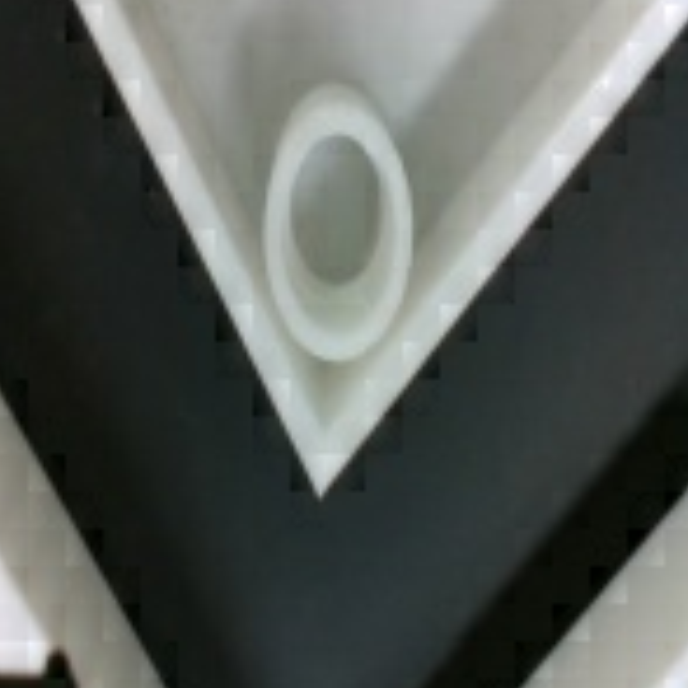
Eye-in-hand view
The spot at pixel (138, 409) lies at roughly 19.3 cm from the camera.
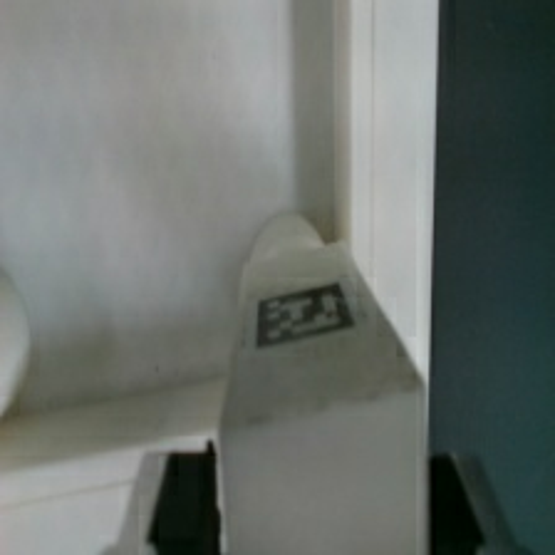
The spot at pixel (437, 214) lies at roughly 15.9 cm from the camera.
